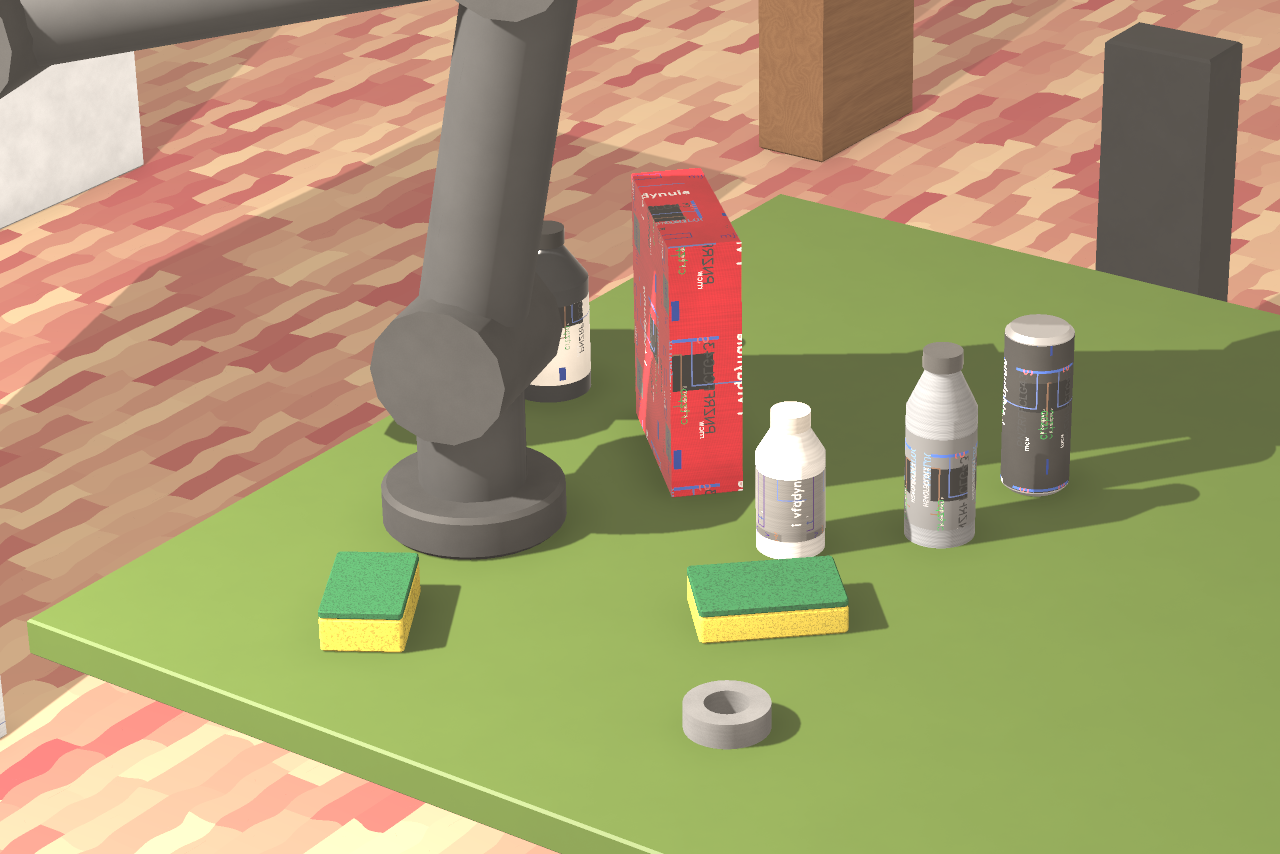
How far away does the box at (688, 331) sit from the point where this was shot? Somewhere near 9 ft.
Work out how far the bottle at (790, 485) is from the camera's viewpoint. It's about 8 ft away.
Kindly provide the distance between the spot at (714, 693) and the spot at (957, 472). approx 1 ft
